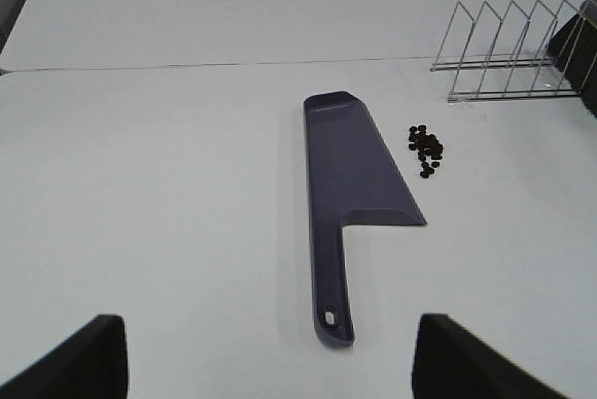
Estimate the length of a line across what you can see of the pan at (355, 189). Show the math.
Physical span ≈ 10.6 cm
Opposite edges: (309, 221), (422, 216)
Span in pixels = √((422 − 309)² + (221 − 216)²) = 113 px
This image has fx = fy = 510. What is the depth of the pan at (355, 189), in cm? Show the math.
Depth = focal length × physical span ÷ span in pixels = 510 × 10.6 ÷ 113 = 47.8 cm
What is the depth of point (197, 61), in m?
0.65
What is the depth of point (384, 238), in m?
0.46
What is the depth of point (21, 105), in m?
0.58
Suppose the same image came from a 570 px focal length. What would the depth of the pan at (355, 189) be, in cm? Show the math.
Depth = focal length × physical span ÷ span in pixels = 570 × 10.6 ÷ 113 = 53.5 cm
